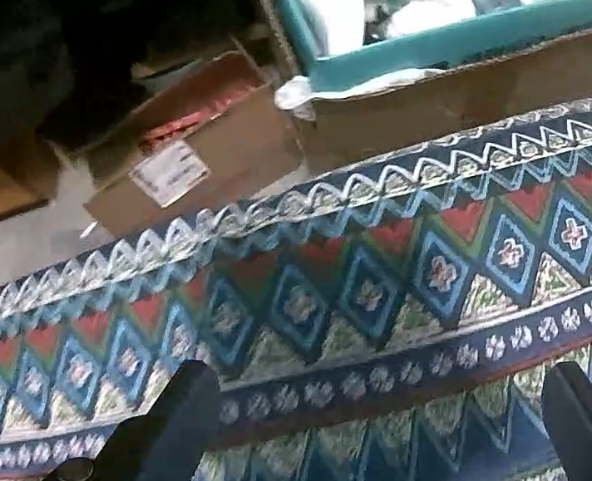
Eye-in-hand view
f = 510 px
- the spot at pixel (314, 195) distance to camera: 25 cm.
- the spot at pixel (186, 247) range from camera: 26 cm.
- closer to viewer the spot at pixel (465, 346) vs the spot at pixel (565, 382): The spot at pixel (565, 382).
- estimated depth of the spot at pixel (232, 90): 64 cm.
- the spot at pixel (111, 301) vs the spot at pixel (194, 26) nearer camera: The spot at pixel (111, 301).
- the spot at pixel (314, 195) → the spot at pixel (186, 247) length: 7 cm.
